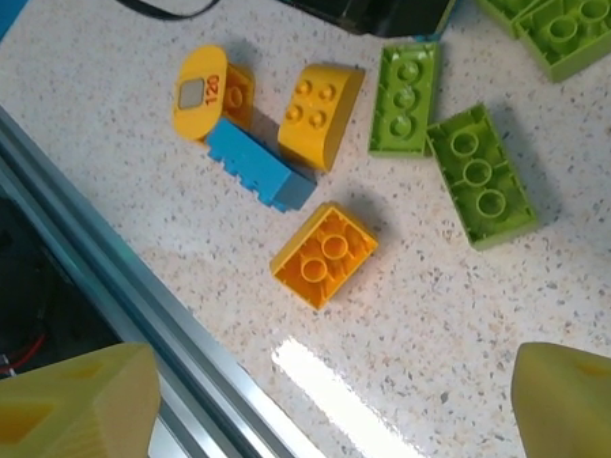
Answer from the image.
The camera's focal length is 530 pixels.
Q1. From the camera's viewpoint, would 'go right of the blue brick @ 261,173' be a good hint for finding the small green brick @ 489,195?
A1. Yes.

Q2. Numbering the items starting from the image's right edge, which gets number 1, the blue brick @ 261,173 or the small green brick @ 489,195?
A2. The small green brick.

